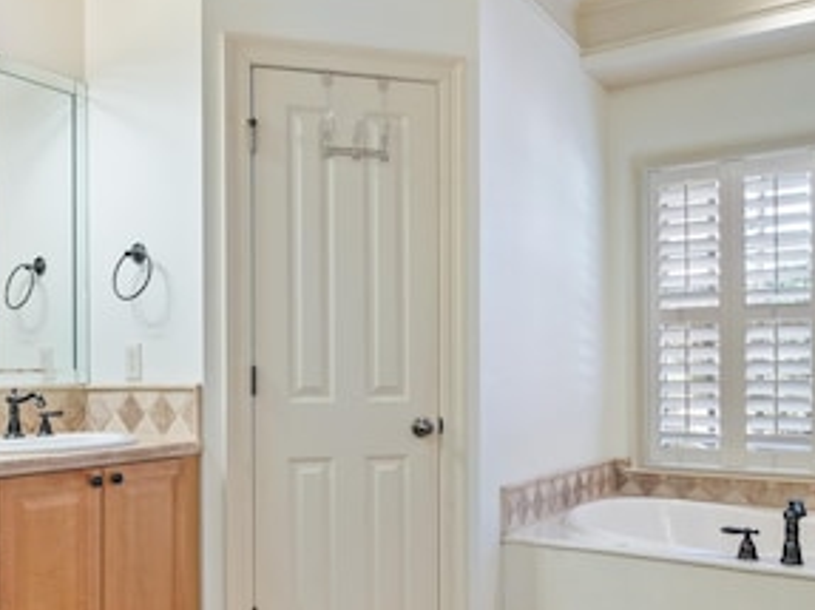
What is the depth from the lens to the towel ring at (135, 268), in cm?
262.1
